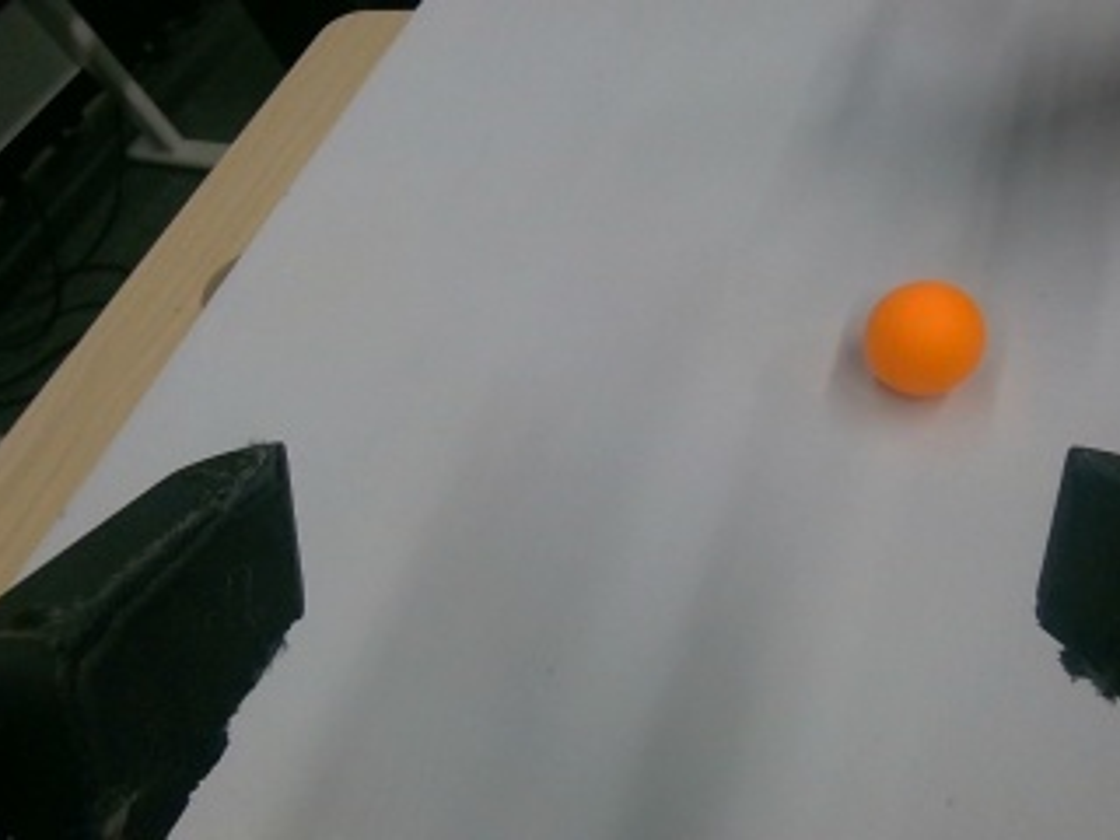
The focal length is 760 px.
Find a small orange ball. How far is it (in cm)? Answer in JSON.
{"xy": [925, 327], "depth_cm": 25.4}
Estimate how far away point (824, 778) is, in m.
0.23
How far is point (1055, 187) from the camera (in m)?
0.32
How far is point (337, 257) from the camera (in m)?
0.39
